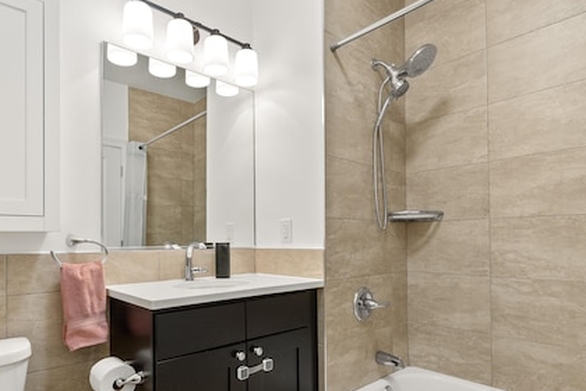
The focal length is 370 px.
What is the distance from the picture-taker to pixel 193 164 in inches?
74.9

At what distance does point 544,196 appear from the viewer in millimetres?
1862

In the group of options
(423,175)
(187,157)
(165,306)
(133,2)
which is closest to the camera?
(165,306)

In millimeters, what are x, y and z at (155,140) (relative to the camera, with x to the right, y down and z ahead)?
(-675, -263, 1747)

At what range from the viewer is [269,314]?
4.86ft

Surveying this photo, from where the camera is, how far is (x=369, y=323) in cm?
194

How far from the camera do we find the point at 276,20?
2073 mm

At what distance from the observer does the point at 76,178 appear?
1.41 meters

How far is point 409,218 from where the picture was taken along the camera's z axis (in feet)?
6.89

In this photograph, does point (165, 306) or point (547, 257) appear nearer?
point (165, 306)

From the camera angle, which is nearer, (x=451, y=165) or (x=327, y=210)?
(x=327, y=210)

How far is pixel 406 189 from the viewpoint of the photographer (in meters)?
2.34

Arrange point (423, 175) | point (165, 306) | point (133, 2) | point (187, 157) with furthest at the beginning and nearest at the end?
point (423, 175) → point (187, 157) → point (133, 2) → point (165, 306)

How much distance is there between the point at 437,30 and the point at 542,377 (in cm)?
190

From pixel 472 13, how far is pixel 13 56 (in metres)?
2.18

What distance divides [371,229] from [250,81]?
1.02 metres

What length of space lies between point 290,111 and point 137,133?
0.77 meters

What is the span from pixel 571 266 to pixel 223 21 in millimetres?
2077

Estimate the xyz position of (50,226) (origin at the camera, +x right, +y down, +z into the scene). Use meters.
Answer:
(-0.86, 0.11, 1.19)

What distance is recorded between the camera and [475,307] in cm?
201

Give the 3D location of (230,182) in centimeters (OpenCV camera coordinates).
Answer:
(-36, -7, 203)

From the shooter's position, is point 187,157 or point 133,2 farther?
point 187,157

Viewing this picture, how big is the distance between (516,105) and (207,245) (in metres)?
1.67
